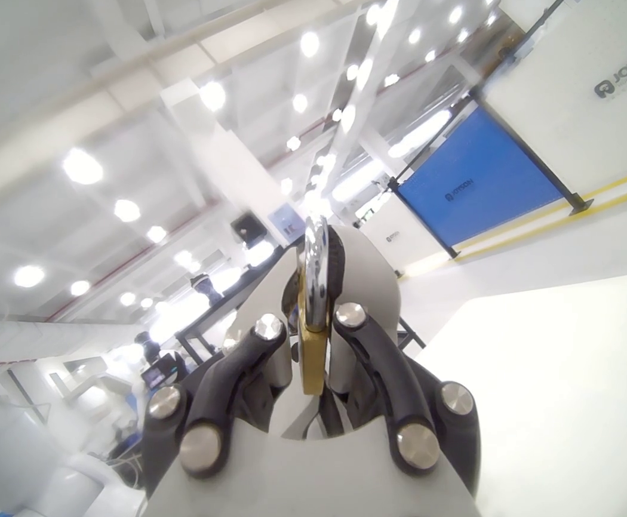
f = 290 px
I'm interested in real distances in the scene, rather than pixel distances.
<question>How far is the point at (x=517, y=110) located from the point at (x=486, y=344)?</question>
<answer>2.16m</answer>
<question>The point at (x=83, y=40) farther than the point at (x=486, y=344) by?</question>
<answer>1.92m</answer>
<question>Determine whether the point at (x=370, y=57) is positioned at a distance of less than 2m from the camera. Yes or no?</question>
<answer>no</answer>
<question>Report the depth value at the point at (x=517, y=110).</question>
<answer>1.90m</answer>
<question>So how far away from us is the point at (x=500, y=9) in this picture?</question>
<answer>4.37m</answer>
<question>the depth at the point at (x=507, y=254)?</question>
<answer>2.47m</answer>
